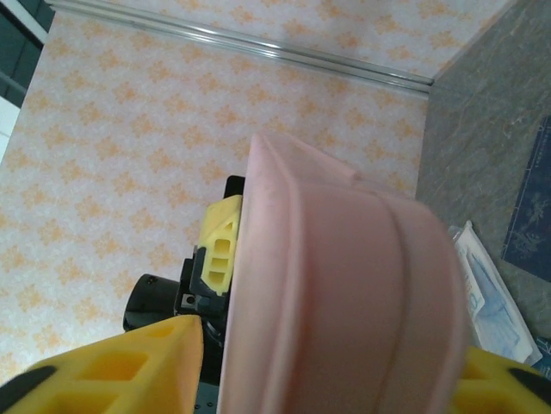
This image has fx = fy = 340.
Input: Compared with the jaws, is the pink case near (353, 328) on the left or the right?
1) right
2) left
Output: 1) right
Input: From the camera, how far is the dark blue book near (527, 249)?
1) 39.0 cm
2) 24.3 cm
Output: 1) 39.0 cm
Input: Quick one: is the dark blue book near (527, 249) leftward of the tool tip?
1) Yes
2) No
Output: 2) No
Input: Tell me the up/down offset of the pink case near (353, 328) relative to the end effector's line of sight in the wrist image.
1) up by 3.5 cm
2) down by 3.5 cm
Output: 1) up by 3.5 cm
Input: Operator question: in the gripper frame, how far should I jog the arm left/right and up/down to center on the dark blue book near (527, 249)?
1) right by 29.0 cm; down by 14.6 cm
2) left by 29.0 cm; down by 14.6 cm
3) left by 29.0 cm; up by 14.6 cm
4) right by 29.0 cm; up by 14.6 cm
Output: 1) right by 29.0 cm; down by 14.6 cm
